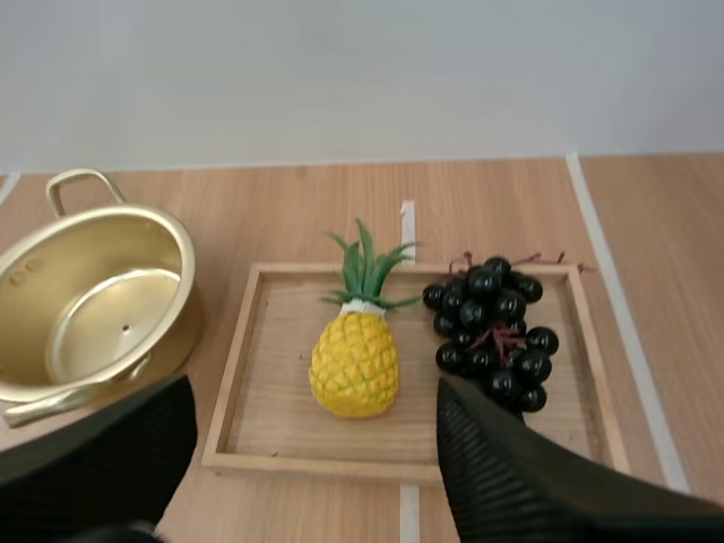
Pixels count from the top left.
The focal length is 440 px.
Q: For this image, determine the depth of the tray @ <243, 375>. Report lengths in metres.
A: 0.329
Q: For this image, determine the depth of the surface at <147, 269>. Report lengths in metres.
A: 0.394
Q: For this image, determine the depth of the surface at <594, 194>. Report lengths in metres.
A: 0.410
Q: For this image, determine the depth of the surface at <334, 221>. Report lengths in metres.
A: 0.421
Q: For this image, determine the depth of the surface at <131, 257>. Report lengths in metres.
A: 0.383
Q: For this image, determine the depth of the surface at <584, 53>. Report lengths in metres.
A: 0.355
